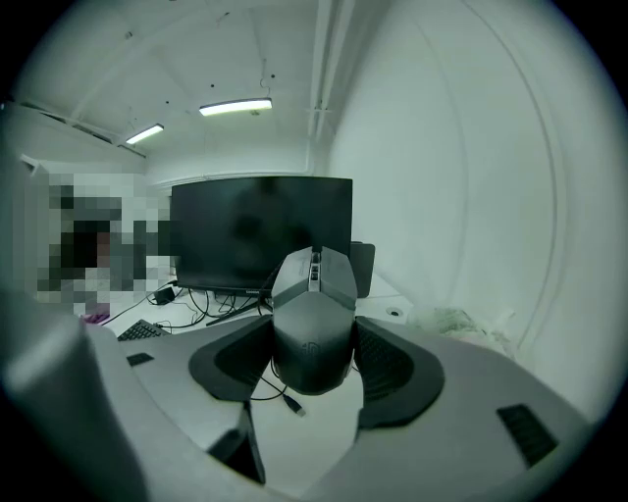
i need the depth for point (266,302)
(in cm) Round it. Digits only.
56
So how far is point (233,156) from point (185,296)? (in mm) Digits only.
3402
